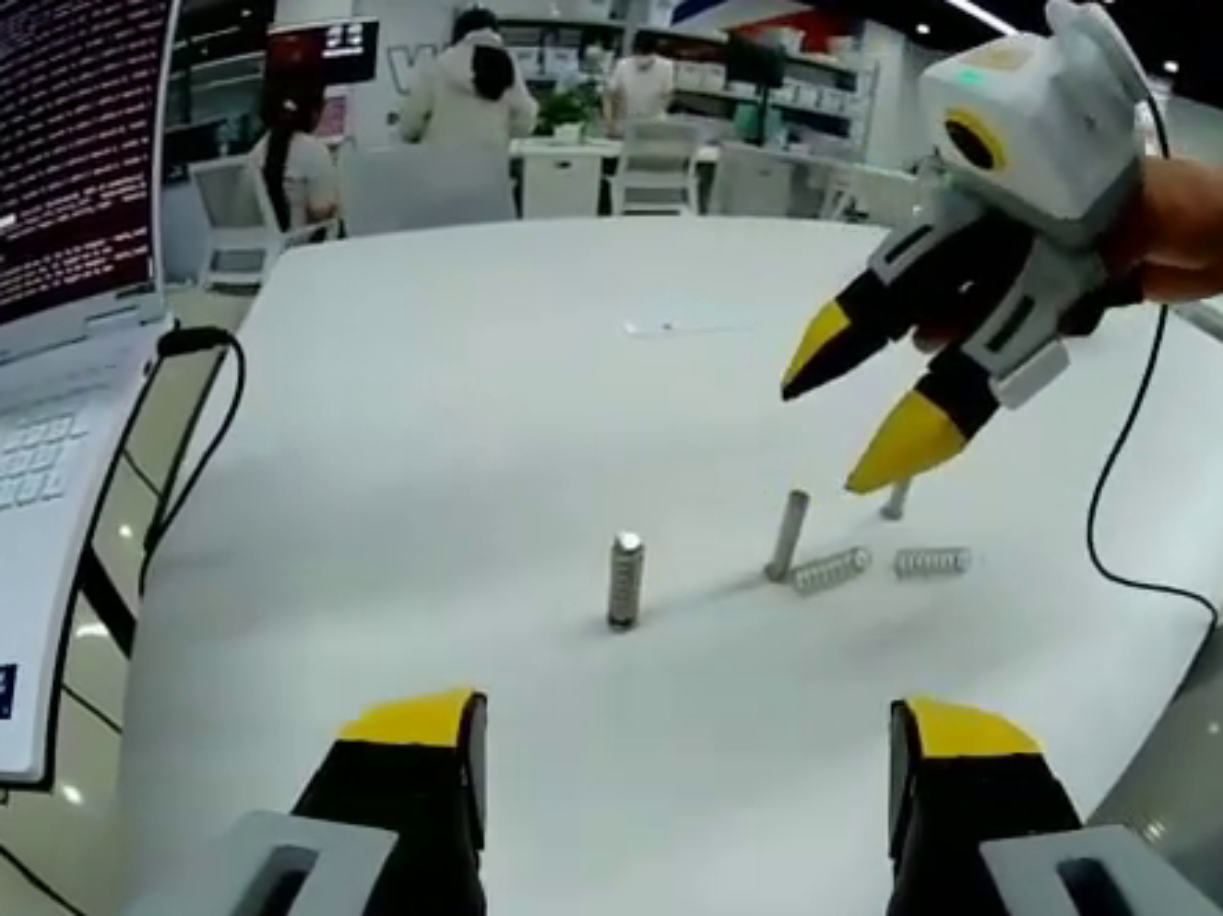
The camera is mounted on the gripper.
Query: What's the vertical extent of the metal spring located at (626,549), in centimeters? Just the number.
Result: 5.8
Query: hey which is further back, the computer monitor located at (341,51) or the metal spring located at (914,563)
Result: computer monitor
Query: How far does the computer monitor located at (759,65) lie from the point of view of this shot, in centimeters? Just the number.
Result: 379.2
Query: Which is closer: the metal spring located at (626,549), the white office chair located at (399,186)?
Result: metal spring
